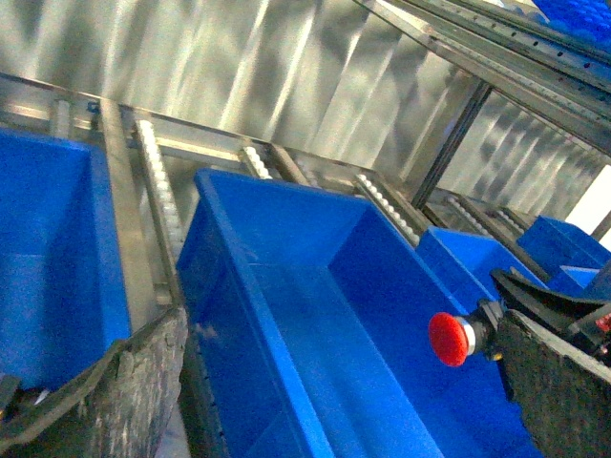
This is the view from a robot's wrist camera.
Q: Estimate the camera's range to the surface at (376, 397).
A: 589 mm
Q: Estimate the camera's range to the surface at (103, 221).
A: 377 mm
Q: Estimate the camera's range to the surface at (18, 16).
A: 736 mm
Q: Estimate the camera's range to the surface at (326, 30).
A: 996 mm
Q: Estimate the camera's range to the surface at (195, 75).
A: 922 mm
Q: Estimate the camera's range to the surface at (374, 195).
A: 1275 mm
